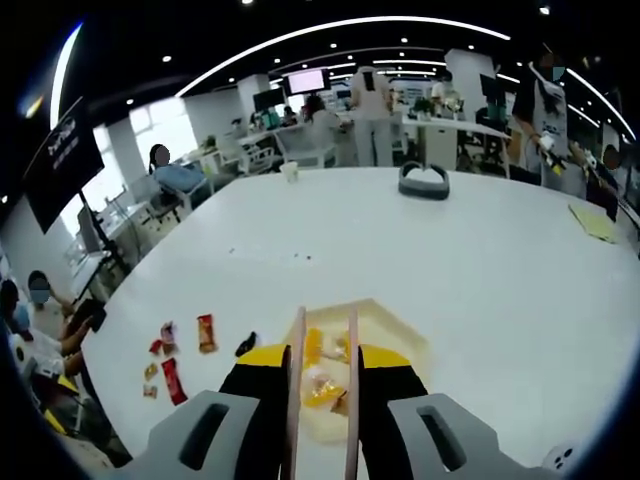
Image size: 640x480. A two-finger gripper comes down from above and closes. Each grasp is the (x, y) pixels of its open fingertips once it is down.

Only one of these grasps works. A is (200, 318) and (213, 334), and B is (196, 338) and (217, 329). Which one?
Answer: B

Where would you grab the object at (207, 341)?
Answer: [[197, 337], [217, 329]]

